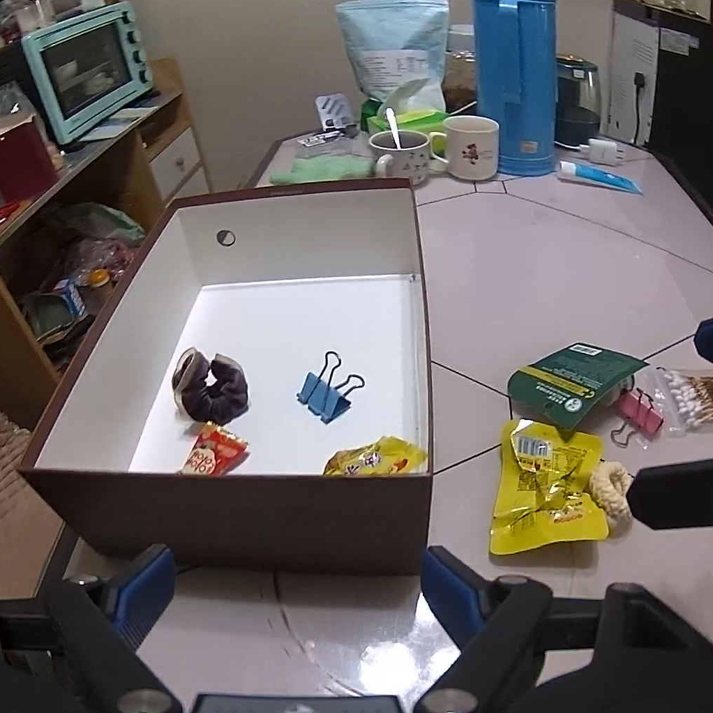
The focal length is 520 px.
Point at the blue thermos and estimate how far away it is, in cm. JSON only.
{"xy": [515, 76], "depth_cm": 54.5}
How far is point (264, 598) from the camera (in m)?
0.336
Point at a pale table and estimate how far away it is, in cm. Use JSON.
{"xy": [553, 264], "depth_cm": 51.7}
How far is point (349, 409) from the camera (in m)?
0.426
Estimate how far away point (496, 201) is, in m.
0.622
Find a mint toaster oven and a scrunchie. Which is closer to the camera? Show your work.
Mint toaster oven: at (84, 69), depth ≈ 96.9 cm
Scrunchie: at (211, 393), depth ≈ 43.1 cm
Depths: 43.1 < 96.9
Closer: scrunchie
